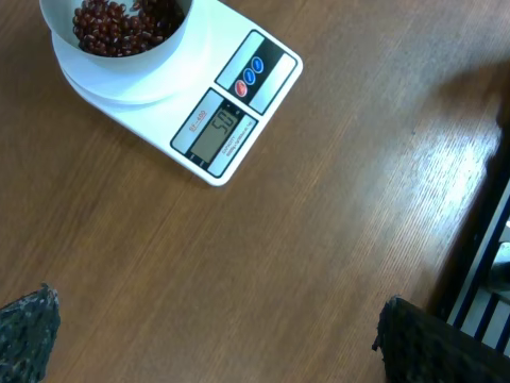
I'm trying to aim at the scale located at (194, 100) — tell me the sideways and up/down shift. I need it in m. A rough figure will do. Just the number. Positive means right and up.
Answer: (-0.03, 0.01)
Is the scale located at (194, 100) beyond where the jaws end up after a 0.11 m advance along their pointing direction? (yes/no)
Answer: yes
